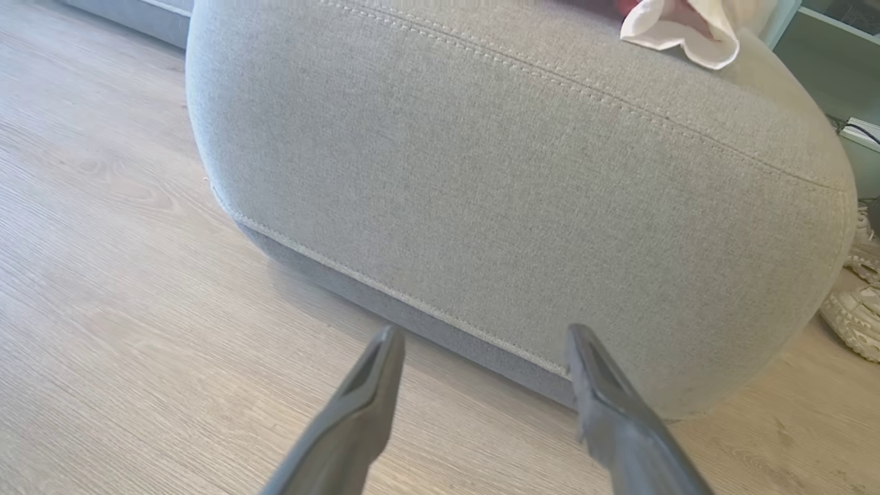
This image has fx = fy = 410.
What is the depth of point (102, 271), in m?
0.47
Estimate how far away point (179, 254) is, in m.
0.51
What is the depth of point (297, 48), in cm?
29.8
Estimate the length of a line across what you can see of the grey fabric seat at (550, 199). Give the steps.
Real size ≈ 54.3 cm
Endpoints: (199, 145), (846, 245)
Size in pixels = √((846 - 199)² + (245 - 145)²) = 655 px
